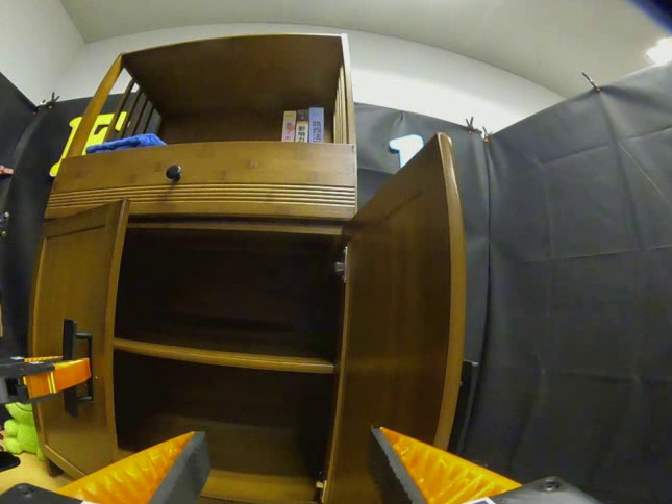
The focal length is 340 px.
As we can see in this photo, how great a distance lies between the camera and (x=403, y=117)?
4.339 ft

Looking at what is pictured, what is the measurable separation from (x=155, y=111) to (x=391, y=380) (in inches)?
44.95

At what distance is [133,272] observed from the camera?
81.8 cm

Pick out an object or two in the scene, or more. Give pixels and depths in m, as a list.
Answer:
- bare shelf (221, 356): 0.461 m
- blue cloth (127, 143): 0.545 m
- brown wooden shoe cabinet (200, 177): 0.493 m

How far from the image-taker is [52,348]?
1.209ft

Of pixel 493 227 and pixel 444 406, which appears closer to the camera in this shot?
pixel 444 406

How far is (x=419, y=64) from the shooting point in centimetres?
158.7

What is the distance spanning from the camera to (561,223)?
0.898m

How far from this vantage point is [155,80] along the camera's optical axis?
76.2 centimetres

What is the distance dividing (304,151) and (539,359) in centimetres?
94.3

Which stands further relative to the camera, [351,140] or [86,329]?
[351,140]

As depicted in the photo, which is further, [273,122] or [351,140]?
[273,122]

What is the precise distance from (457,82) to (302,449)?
1.999m

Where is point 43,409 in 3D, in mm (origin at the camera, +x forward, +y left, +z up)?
(366, 526, -318)

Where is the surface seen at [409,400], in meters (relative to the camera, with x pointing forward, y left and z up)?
(0.216, -0.057, -0.119)

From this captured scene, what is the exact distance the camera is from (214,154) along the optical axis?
0.508 m

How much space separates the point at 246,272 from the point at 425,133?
3.254 ft

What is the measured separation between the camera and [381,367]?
0.939 ft
